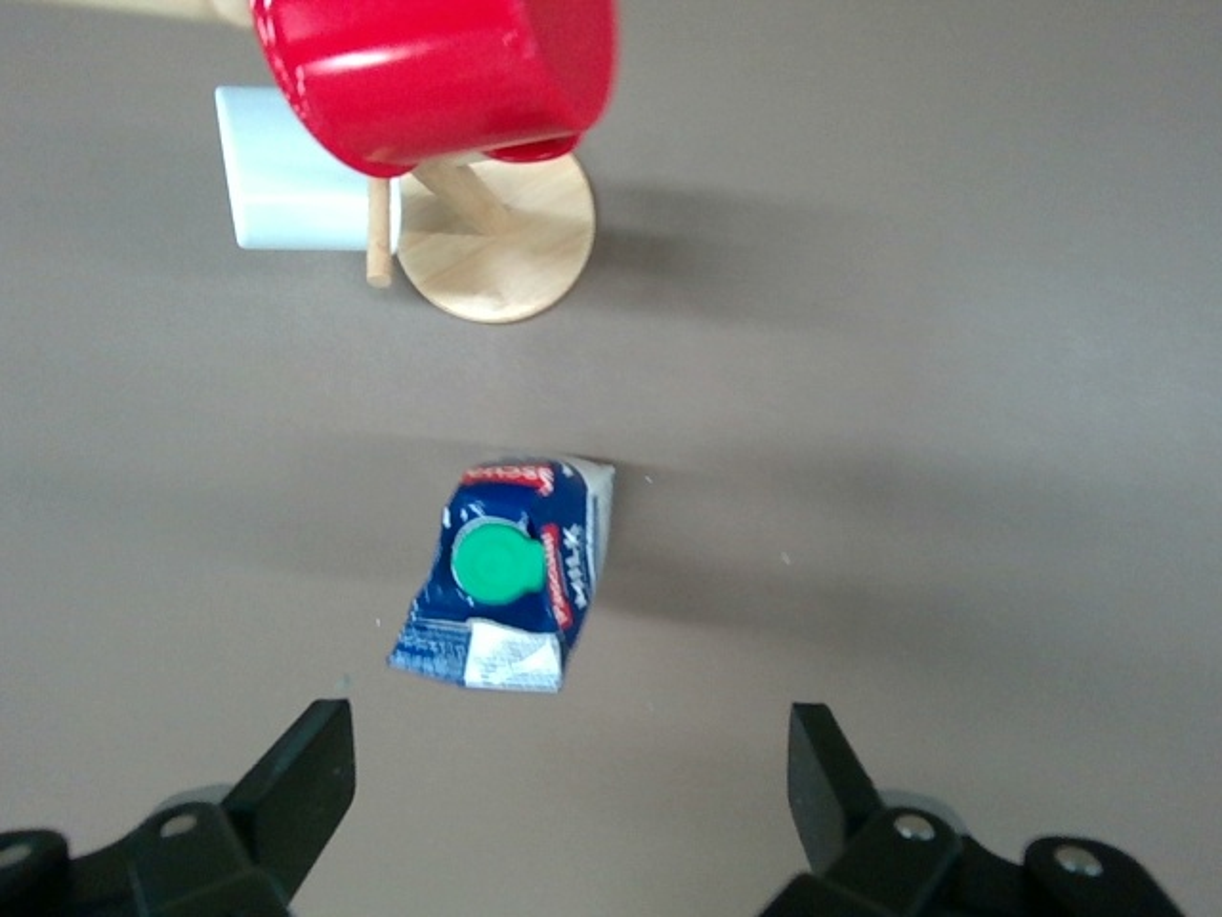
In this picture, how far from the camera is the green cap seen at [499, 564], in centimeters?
Approximately 28.8 centimeters.

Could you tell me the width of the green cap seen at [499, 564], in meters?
0.036 meters wide.

